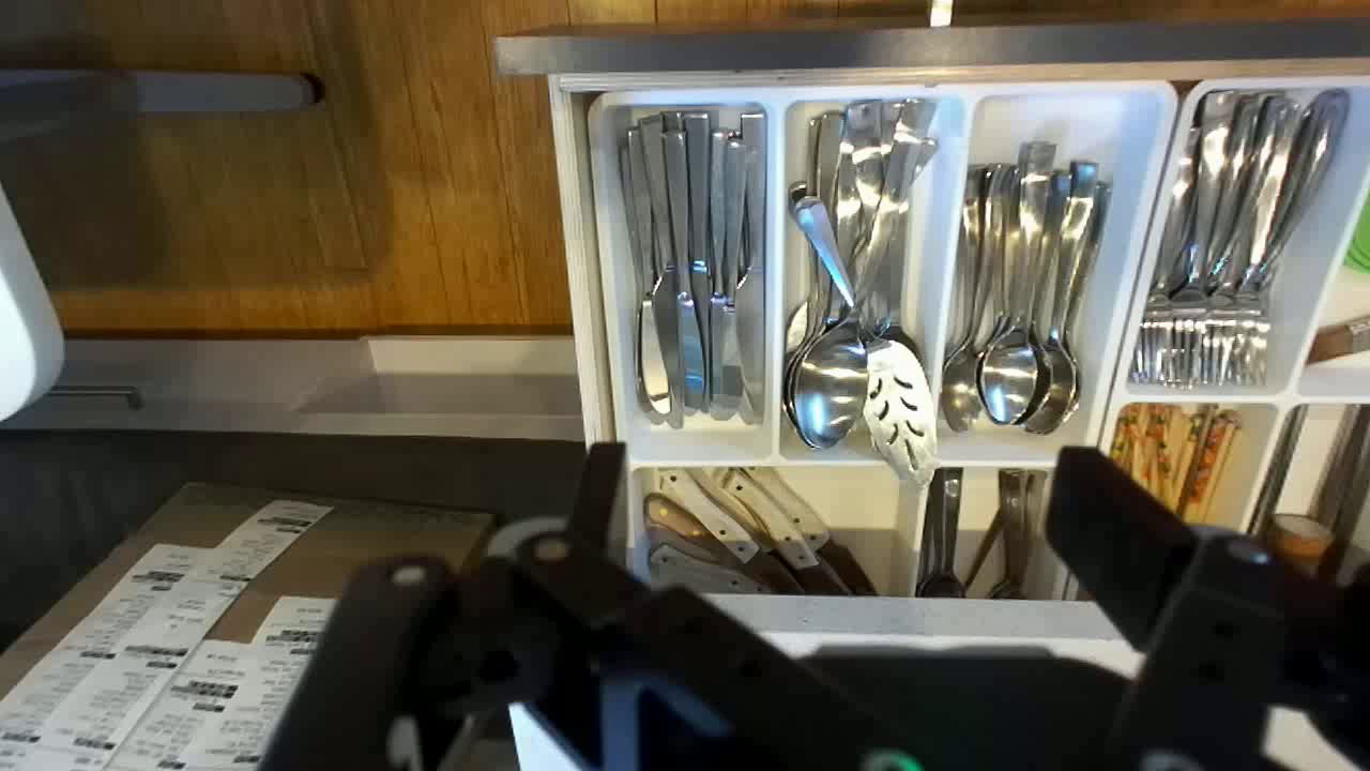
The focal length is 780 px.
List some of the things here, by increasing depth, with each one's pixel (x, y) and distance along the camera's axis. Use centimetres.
1. silver fork: [1317, 130], 50.3 cm
2. white cutlery tray: [1126, 127], 50.7 cm
3. silver table knife: [696, 124], 52.1 cm
4. silver table knife: [717, 196], 54.3 cm
5. silver fork: [1189, 304], 55.7 cm
6. silver fork: [1151, 357], 57.0 cm
7. silver table knife: [750, 289], 57.5 cm
8. large silver spoon: [828, 389], 57.6 cm
9. large silver spoon: [1009, 371], 57.8 cm
10. large silver spoon: [1062, 369], 57.9 cm
11. silver table knife: [664, 303], 58.4 cm
12. silver slotted pie server: [898, 408], 58.6 cm
13. silver table knife: [691, 354], 60.3 cm
14. silver table knife: [651, 364], 61.0 cm
15. silver table knife: [729, 389], 62.5 cm
16. white paper receipt: [221, 711], 99.9 cm
17. white paper receipt: [94, 639], 110.3 cm
18. white paper receipt: [247, 550], 128.7 cm

